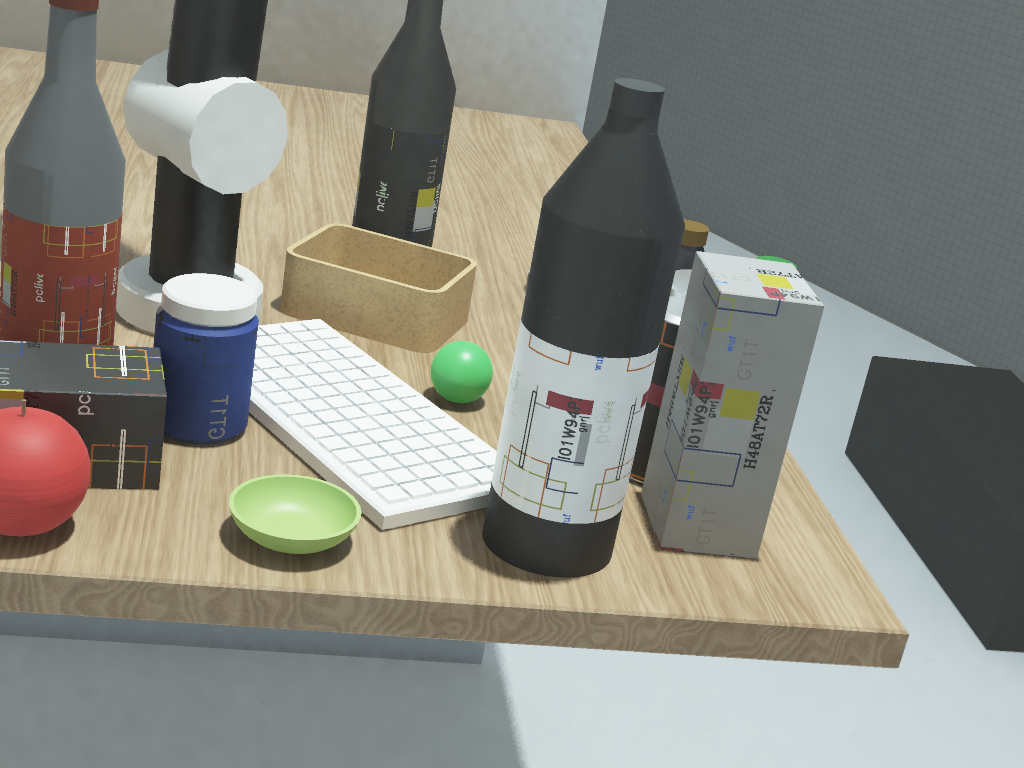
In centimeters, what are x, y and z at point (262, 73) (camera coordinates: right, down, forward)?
(-33.3, -41.4, 202.7)

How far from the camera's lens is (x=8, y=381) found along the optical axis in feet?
3.10

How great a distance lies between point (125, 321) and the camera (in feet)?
4.04

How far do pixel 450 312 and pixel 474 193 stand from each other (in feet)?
1.49

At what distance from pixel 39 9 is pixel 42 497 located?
1251 mm

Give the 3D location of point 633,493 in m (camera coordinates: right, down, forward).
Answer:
(0.088, 0.079, 1.102)

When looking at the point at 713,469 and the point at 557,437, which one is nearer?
the point at 557,437

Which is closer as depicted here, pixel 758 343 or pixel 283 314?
pixel 758 343

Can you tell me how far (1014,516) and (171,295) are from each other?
2.08 metres

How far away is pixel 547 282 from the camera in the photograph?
912 millimetres

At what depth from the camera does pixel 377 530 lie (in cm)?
99.2

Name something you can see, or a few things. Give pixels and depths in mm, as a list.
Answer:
- bin (375, 296): 1267 mm
- bowl (294, 513): 985 mm

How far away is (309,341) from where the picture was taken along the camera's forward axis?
3.994 ft

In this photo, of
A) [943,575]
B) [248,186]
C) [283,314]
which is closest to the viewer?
[248,186]

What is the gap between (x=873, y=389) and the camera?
3.37 metres

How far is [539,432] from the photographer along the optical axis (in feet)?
3.09

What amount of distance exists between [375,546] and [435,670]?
1.51m

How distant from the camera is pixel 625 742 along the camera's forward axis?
2.35 meters
